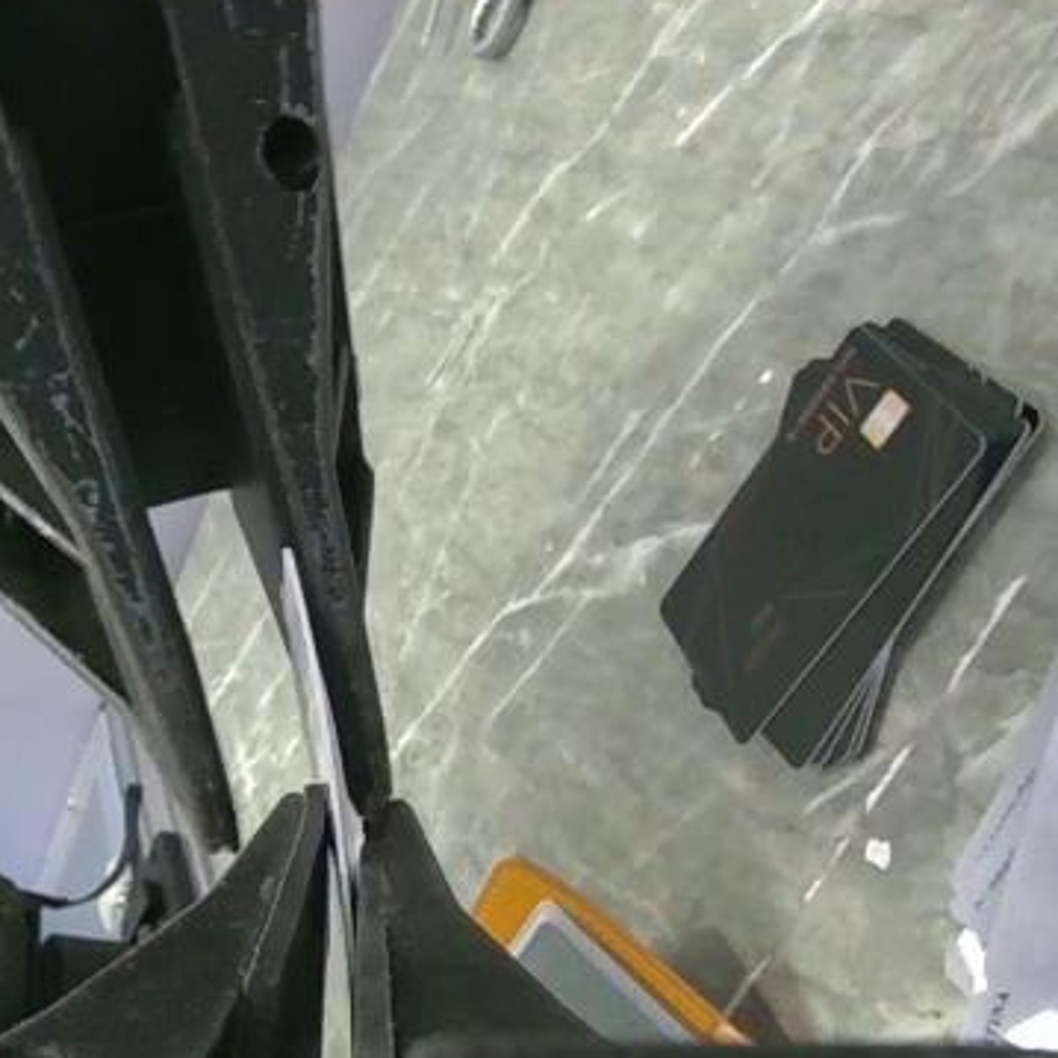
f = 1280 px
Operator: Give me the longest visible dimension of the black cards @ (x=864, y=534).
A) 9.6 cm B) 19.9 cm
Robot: A)
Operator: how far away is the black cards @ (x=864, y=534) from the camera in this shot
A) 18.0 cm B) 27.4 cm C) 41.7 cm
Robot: B)
